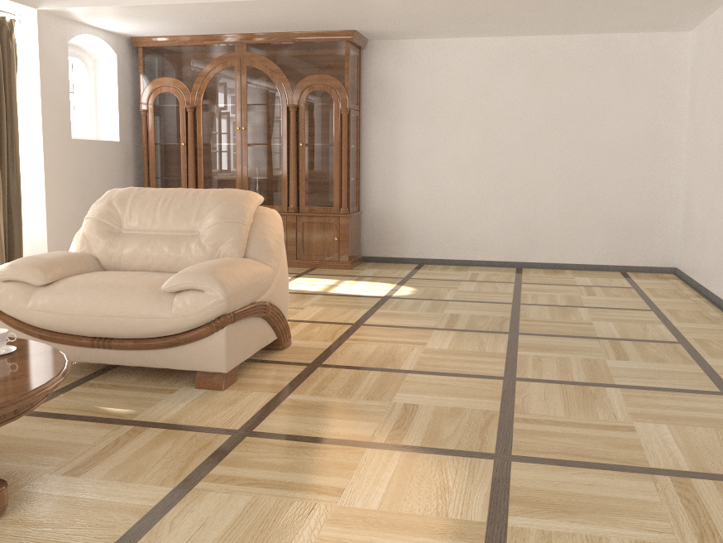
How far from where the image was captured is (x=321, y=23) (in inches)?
260

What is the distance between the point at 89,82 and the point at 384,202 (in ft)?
10.5

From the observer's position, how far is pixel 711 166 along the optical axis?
5.93m

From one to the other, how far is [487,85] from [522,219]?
139 centimetres

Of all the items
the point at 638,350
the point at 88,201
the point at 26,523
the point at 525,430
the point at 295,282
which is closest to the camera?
the point at 26,523

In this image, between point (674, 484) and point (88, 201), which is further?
point (88, 201)

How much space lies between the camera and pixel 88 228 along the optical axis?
4.05 meters

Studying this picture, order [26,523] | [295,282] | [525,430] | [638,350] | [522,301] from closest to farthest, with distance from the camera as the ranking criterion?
[26,523] < [525,430] < [638,350] < [522,301] < [295,282]

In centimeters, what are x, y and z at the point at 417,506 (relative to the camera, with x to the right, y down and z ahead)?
(17, 72, 228)

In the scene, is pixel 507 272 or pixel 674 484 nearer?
pixel 674 484

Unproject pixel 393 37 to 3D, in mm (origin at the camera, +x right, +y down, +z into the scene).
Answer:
(321, -2350, 7320)

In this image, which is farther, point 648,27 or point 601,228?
point 601,228

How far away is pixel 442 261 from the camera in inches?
301

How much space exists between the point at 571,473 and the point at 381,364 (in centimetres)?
148

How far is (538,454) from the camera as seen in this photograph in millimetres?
2687

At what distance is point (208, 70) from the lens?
733 centimetres

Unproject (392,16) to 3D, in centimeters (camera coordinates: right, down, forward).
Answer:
(27, -219, 624)

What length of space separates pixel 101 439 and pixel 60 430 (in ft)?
0.69

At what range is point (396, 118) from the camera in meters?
7.55

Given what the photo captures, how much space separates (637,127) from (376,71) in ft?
8.66

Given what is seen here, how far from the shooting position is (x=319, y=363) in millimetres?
3870

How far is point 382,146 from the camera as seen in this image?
762 centimetres

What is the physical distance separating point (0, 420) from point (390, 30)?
569 centimetres
